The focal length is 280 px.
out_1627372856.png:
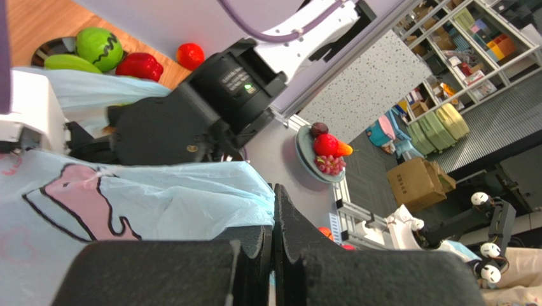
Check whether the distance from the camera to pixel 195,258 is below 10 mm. no
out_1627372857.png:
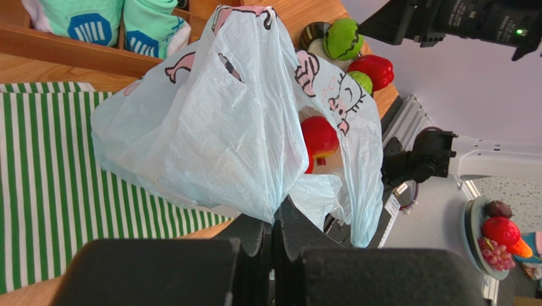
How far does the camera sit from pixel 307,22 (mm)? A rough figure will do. Roughly 607 mm from the viewpoint.
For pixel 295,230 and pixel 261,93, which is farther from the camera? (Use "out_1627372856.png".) Pixel 261,93 lies farther out.
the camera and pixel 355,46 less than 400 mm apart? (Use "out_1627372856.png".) no
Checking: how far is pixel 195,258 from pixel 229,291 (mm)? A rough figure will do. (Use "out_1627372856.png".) Straight line: 6 mm.
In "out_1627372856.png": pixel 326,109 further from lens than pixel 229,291 yes
